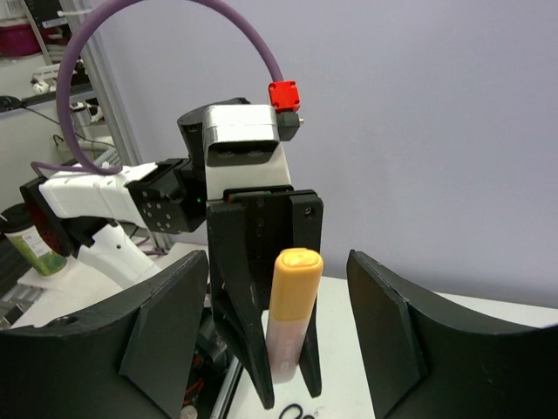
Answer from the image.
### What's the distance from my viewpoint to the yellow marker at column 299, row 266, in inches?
~6.4 in.

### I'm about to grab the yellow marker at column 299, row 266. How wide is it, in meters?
~0.022 m.

